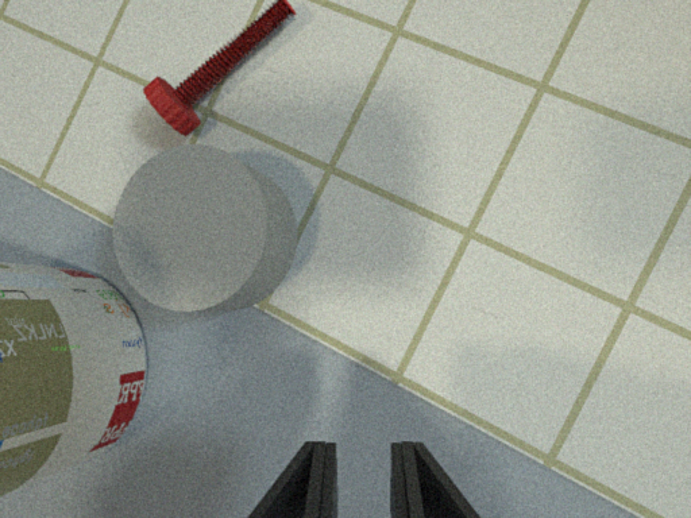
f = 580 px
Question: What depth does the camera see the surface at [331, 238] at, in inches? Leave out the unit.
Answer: 7.0

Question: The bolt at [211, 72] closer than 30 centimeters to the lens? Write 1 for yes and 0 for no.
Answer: 1

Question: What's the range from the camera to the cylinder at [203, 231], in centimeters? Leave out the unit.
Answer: 15.9

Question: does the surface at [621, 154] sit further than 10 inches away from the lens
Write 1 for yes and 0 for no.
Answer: 0

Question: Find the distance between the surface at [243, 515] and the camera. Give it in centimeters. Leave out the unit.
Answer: 17.9

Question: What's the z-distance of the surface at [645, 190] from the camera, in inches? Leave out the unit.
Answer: 6.3

